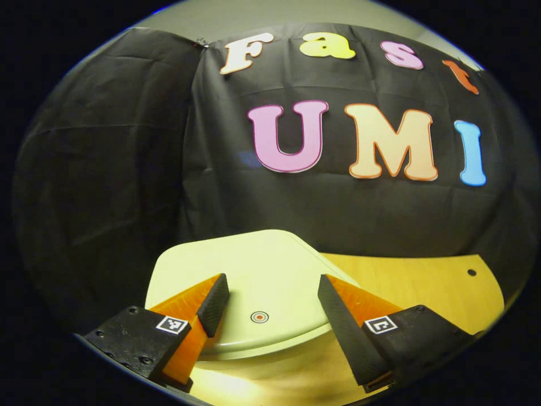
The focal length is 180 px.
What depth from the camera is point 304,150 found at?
0.601m

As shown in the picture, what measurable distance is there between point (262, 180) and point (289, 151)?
16.7cm

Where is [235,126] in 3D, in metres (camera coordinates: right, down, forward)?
(-0.148, -0.358, 0.666)

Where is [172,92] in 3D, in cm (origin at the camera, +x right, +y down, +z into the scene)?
(-42.9, -53.9, 53.9)

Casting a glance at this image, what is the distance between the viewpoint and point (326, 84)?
49.1 cm

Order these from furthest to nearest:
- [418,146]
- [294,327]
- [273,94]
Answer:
[273,94], [418,146], [294,327]

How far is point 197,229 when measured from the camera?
0.858m

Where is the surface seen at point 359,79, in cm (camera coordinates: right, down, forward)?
(31.7, -51.2, 43.7)

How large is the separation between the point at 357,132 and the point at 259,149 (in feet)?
1.210

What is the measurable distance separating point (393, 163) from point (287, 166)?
384mm

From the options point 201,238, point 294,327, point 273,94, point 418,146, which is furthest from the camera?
point 201,238

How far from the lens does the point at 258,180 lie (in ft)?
2.304

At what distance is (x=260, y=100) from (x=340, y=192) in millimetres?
507

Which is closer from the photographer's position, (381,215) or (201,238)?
(381,215)

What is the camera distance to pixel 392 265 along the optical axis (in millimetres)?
488

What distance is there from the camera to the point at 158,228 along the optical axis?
0.622 metres

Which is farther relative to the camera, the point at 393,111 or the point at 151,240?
the point at 151,240

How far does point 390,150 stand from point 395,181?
125 millimetres

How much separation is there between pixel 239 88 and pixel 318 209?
660 millimetres

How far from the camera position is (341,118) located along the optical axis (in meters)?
0.513

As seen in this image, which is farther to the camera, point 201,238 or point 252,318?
point 201,238

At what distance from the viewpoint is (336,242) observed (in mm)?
661

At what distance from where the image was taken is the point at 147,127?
1.602ft
